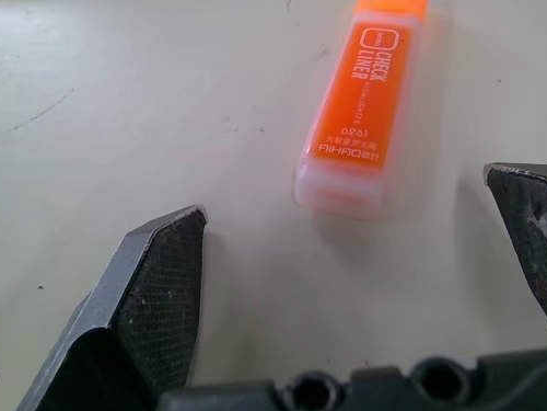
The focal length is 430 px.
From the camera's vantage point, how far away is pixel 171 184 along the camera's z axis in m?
0.124

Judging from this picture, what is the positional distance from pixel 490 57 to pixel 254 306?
11.7cm

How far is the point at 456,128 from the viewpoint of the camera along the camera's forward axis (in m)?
0.127

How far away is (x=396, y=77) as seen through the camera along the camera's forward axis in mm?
118

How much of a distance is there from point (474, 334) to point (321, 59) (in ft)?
0.330

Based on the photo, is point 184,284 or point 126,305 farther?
point 184,284

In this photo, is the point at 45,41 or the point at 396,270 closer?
the point at 396,270

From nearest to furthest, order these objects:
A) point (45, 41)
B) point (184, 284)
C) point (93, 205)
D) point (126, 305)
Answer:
point (126, 305) < point (184, 284) < point (93, 205) < point (45, 41)

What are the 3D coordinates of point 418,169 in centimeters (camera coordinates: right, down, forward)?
(4.1, -1.0, 12.1)

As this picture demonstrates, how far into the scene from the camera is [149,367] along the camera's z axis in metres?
0.069

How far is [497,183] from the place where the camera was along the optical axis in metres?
0.095

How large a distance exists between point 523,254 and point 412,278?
26 mm

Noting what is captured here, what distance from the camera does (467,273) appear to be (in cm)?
10.3

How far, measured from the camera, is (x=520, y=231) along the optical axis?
0.285 ft

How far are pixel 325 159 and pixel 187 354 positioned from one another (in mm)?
53

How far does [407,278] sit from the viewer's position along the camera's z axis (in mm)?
104

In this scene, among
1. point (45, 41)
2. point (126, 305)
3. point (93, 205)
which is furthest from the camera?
point (45, 41)

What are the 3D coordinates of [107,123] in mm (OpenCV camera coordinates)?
(-53, -26, 139)

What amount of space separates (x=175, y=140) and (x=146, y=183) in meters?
0.017

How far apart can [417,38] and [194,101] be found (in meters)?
0.074

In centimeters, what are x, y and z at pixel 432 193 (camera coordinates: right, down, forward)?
(4.4, -0.3, 11.6)

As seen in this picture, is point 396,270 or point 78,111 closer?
point 396,270

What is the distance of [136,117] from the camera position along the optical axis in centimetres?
14.0
